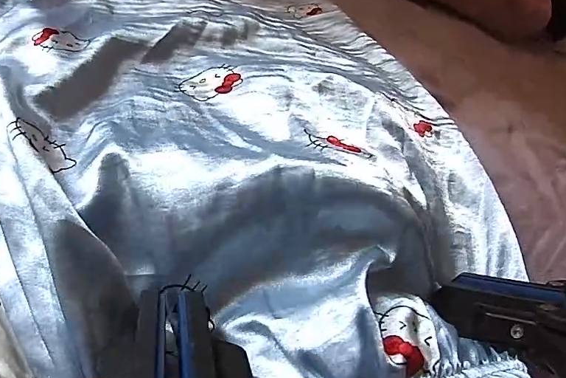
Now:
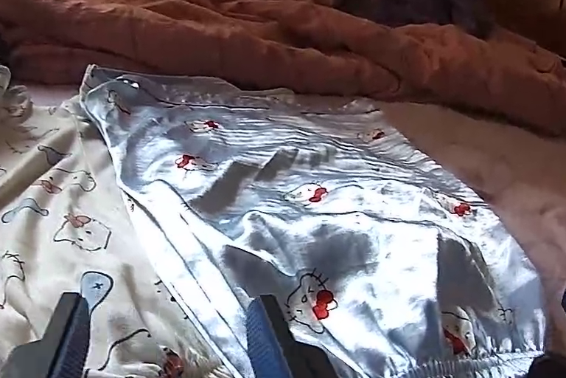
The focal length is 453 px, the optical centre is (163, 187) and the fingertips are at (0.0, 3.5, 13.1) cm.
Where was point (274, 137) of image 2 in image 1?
[177, 5]
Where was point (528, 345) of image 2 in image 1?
[500, 354]
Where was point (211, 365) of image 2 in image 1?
out of view
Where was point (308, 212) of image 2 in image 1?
[210, 109]
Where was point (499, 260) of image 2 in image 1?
[471, 205]
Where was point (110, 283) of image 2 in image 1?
out of view
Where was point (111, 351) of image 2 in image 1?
out of view
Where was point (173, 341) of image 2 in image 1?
out of view
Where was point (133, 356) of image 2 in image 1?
out of view
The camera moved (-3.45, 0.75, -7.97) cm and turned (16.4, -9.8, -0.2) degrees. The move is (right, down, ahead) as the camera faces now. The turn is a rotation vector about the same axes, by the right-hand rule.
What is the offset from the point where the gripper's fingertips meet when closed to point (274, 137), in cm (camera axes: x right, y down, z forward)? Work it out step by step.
Match in image 1: (177, 5)
Lens distortion: too large to triangulate
Depth by eye ≈ 37.1 cm
Right of the camera ≈ 9.3 cm
Down from the camera ≈ -4.2 cm
Offset = (right, down, depth) - fingertips = (9.3, -4.2, 37.1) - (0.0, 3.5, 13.1) = (9.3, -7.7, 24.0) cm
Would the fingertips close on that exact spot? no
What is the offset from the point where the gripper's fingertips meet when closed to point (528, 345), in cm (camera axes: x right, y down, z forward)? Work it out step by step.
Match in image 1: (500, 354)
Lens distortion: large, but it mostly cancels out here
Without the rotation = (500, 354) rotated by (-16.4, 9.8, 0.2) degrees = (726, 579)
Shift in y = 579 - 345 = 234 px
Pixels from centre = 579 - 187 = 392 px
Depth = (focal length * move down - pixels from centre * move ahead) / shift = (453 * 0.75 - 392 * (-7.97)) / 234 = (339.75 - (-3124.24)) / 234 = 3463.99 / 234 = 14.8 cm
Right of the camera ≈ 16.7 cm
Down from the camera ≈ 7.2 cm
Offset = (right, down, depth) - fingertips = (16.7, 7.2, 14.8) - (0.0, 3.5, 13.1) = (16.7, 3.7, 1.7) cm
Would the fingertips close on that exact spot? no
